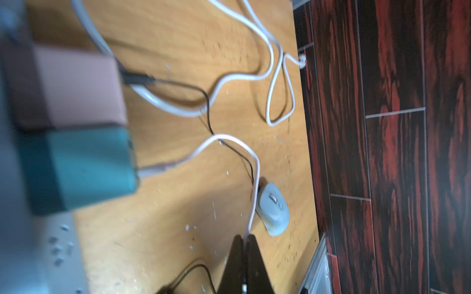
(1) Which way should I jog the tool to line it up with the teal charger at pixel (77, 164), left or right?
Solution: left
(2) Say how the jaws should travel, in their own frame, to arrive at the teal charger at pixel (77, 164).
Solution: Left by 0.086 metres, up by 0.042 metres and forward by 0.011 metres.
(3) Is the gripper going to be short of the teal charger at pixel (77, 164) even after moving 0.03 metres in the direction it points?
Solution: No.
